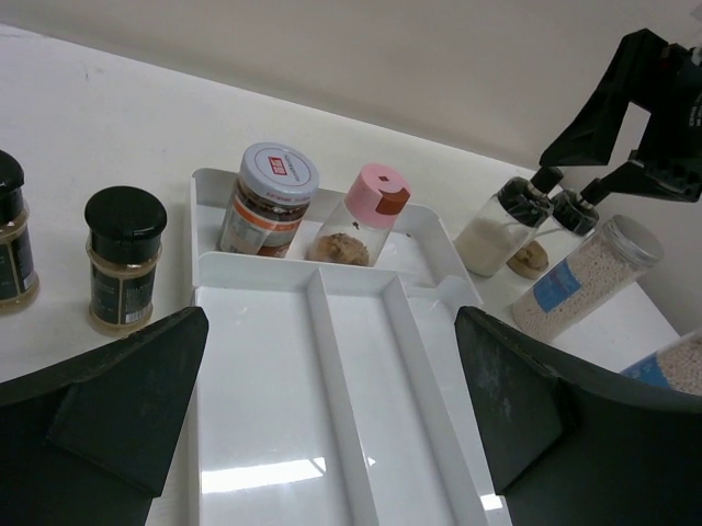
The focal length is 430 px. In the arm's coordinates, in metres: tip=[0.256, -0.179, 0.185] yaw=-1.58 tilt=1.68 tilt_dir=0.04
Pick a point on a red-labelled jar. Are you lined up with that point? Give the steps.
Red-labelled jar: pixel (268, 196)
Going straight down, the gripper lands at: (218, 482)
Error right in the image ≈ -0.021 m (as if seen from straight overhead; perspective puts the point's pixel right of the landing spot)
Error up in the image ≈ 0.166 m
Image right, in the arm's axes = (cos(yaw), sin(yaw)) = (cos(-1.58), sin(-1.58)) = (-0.009, -1.000)
Image up, in the arm's axes = (-sin(yaw), cos(yaw)) = (1.000, -0.009)
Move = error right × image right + error up × image up = -0.021 × (-0.009, -1.000) + 0.166 × (1.000, -0.009) = (0.166, 0.020) m
Target = tip + move = (0.256, -0.179) + (0.166, 0.020) = (0.422, -0.159) m
Length of the move = √(0.166² + 0.020²) = 0.167 m
Lined up (within 0.02 m)? 0.167 ≥ 0.02, so no
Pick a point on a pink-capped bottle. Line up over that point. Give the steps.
Pink-capped bottle: pixel (362, 213)
Going straight down, the gripper lands at: (218, 482)
Error right in the image ≈ 0.056 m
Error up in the image ≈ 0.189 m
Image right, in the arm's axes = (cos(yaw), sin(yaw)) = (cos(-1.58), sin(-1.58)) = (-0.009, -1.000)
Image up, in the arm's axes = (-sin(yaw), cos(yaw)) = (1.000, -0.009)
Move = error right × image right + error up × image up = 0.056 × (-0.009, -1.000) + 0.189 × (1.000, -0.009) = (0.188, -0.058) m
Target = tip + move = (0.256, -0.179) + (0.188, -0.058) = (0.444, -0.237) m
Length of the move = √(0.188² + (-0.058)²) = 0.197 m
Lined up already (within 0.02 m)? 0.197 ≥ 0.02, so no
